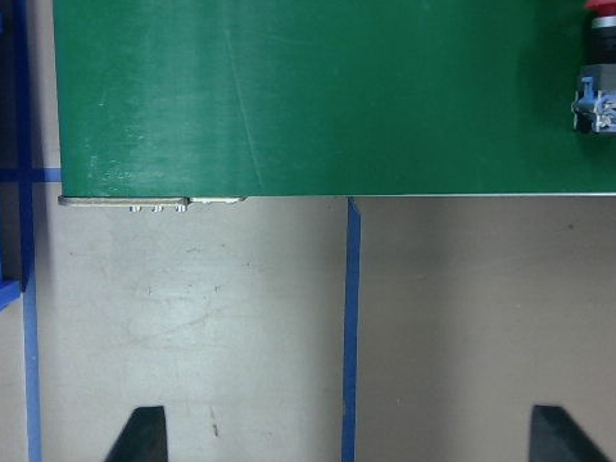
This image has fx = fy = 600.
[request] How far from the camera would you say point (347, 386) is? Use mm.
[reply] That's 459mm.
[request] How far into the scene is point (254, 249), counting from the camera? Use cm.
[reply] Somewhere near 44.0cm.
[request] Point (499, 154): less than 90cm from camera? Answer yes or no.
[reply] yes
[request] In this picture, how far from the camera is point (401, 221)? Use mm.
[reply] Its depth is about 438mm.
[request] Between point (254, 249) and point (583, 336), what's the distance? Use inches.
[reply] Around 10.1in, point to point.
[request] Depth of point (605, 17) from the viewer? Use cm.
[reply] Approximately 33.3cm.
